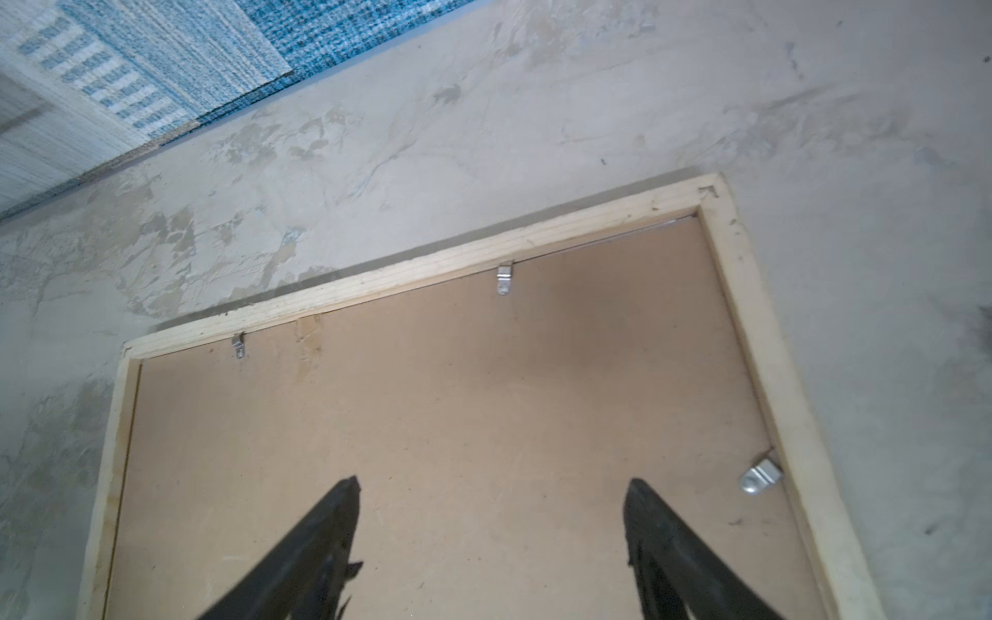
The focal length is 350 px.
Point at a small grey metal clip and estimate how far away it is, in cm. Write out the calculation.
Pixel: (762, 474)
Edges: (743, 490), (776, 465)
Apparent size = √((776 − 743)² + (490 − 465)²) = 41 px
Physical size ≈ 1.8 cm
Distance = focal length × physical size / apparent size = 350 × 1.8 / 41 = 15.4 cm
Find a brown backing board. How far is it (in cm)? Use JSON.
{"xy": [494, 409], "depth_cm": 19.9}
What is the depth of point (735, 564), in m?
0.153
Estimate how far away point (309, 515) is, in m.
0.079
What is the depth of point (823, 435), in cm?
15.5
